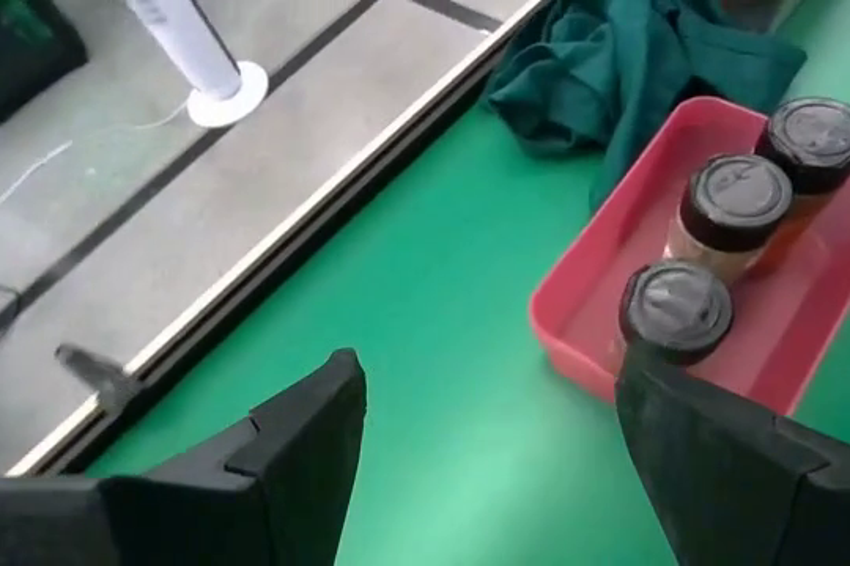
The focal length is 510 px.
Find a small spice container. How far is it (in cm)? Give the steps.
Location: (737, 197)
Endpoints: (683, 193), (772, 234)
Size in pixels = sqrt((772 - 683)^2 + (234 - 193)^2) = 98 px
Actual size ≈ 4.2 cm
Depth = focal length * actual size / size in pixels = 510 * 4.2 / 98 = 21.9 cm
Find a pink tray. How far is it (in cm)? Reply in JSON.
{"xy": [792, 304], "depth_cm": 30.5}
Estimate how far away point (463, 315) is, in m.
0.35
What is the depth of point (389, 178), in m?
0.41
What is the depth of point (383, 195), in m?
0.41
